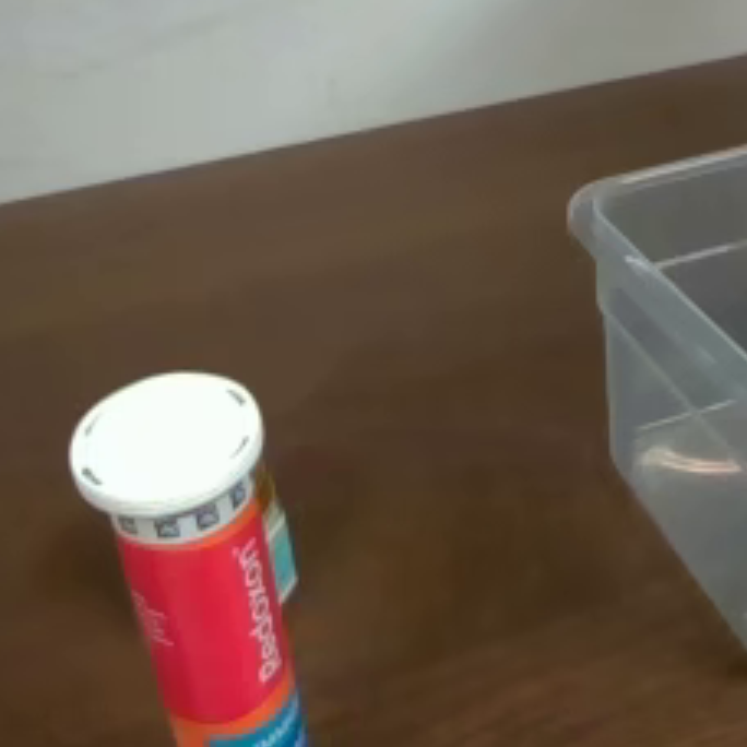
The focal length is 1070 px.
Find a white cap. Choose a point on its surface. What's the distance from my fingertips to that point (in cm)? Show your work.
Where the fingertips would meet: pixel (351, 628), depth ≈ 9.5 cm
White cap: pixel (168, 443), depth ≈ 18.3 cm
Ahead = object depth - fingertip depth = 18.3 - 9.5 = 8.8 cm
Right of the fingertips ≈ -3.2 cm
Down from the fingertips ≈ -0.1 cm
Total distance = sqrt(ahead^2 + right^2 + down^2) = sqrt(8.8^2 + (-3.2)^2 + (-0.1)^2) = 9.4 cm
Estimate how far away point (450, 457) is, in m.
0.382
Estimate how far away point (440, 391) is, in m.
0.416
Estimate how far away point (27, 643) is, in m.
0.328
